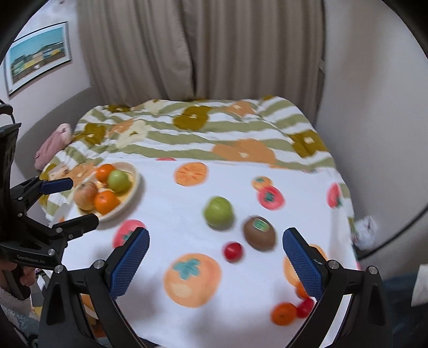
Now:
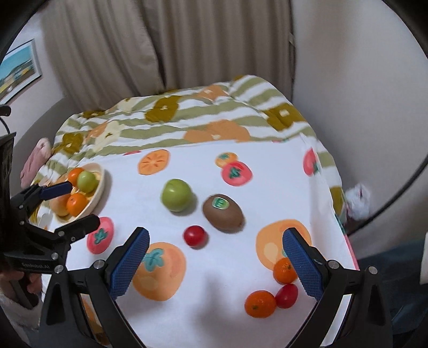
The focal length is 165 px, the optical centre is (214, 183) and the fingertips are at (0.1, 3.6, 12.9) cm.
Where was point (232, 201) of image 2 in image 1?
[270, 224]
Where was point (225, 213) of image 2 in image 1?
[264, 234]
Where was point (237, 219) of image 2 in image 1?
[271, 240]
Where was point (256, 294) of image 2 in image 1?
[282, 305]
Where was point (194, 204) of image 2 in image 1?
[232, 222]
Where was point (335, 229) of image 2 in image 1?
[350, 257]
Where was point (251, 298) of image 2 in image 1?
[277, 309]
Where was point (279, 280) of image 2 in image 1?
[300, 295]
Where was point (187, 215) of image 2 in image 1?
[226, 231]
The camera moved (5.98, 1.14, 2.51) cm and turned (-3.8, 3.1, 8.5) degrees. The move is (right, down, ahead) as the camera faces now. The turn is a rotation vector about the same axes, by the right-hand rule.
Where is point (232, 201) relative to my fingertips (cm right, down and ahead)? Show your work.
Match in image 1: (270, 224)
Lens distortion: too large to triangulate
Depth by eye ≈ 24.1 cm
Right of the camera = (x - centre x) * depth / focal length = (232 - 214) * 24.1 / 165 = 2.6 cm
Down from the camera = (y - centre y) * depth / focal length = (201 - 183) * 24.1 / 165 = 2.6 cm
From the fingertips = (right, down, depth) - fingertips = (2.6, 2.6, 24.1) - (0.1, 3.6, 12.9) = (2.5, -1.0, 11.2) cm
Between the fingers? no
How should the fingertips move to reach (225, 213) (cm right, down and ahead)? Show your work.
Match in image 1: (264, 234)
Lens distortion: too large to triangulate
Depth by eye ≈ 22.5 cm
Right of the camera = (x - centre x) * depth / focal length = (225 - 214) * 22.5 / 165 = 1.5 cm
Down from the camera = (y - centre y) * depth / focal length = (213 - 183) * 22.5 / 165 = 4.1 cm
From the fingertips = (right, down, depth) - fingertips = (1.5, 4.1, 22.5) - (0.1, 3.6, 12.9) = (1.4, 0.5, 9.6) cm
Between the fingers? no
